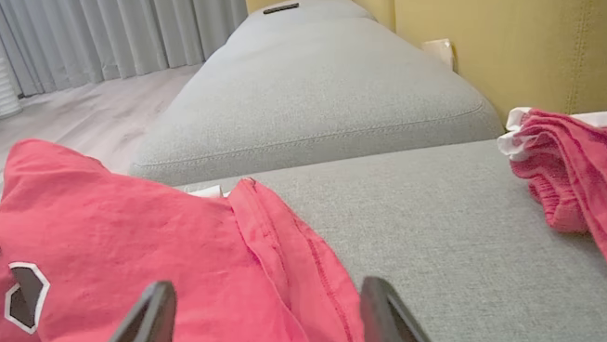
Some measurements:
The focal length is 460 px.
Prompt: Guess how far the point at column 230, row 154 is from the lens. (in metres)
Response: around 0.654 metres

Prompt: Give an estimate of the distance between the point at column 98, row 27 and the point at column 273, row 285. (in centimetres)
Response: around 400.7 centimetres

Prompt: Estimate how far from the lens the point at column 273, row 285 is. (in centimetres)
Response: around 22.4 centimetres

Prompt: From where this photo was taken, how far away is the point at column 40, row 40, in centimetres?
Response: around 373.0 centimetres

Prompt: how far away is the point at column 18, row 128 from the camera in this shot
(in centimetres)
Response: around 275.1 centimetres

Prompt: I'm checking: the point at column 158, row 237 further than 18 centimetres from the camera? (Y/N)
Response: Y

